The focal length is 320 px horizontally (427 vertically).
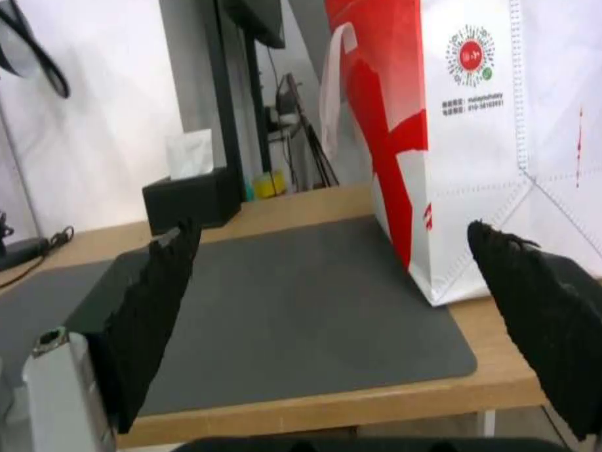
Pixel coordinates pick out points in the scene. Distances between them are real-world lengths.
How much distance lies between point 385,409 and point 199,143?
27.11 inches

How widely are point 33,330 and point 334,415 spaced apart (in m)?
0.49

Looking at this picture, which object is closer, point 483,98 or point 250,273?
point 483,98

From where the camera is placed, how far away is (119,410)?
0.259ft

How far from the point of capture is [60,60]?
0.91m

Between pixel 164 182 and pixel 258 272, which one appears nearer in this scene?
pixel 258 272

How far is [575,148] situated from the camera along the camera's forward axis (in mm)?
312

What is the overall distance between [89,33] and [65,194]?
0.37m

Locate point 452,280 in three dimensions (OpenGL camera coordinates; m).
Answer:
(0.167, -0.045, -0.346)

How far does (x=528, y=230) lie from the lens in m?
0.33

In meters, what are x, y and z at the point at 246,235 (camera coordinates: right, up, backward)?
(-0.116, -0.015, -0.689)

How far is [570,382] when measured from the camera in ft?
0.27

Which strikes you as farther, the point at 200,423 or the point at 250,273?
the point at 250,273

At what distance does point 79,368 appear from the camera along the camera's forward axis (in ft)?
0.22

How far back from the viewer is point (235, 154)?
1.03 meters

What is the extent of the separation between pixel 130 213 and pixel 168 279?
1017 millimetres

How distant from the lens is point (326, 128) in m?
0.41

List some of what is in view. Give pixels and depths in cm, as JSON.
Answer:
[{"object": "dark mat", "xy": [286, 320], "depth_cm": 39.9}, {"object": "bag", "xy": [503, 136], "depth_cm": 31.4}, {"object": "black tissue box", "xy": [188, 195], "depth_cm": 76.8}]
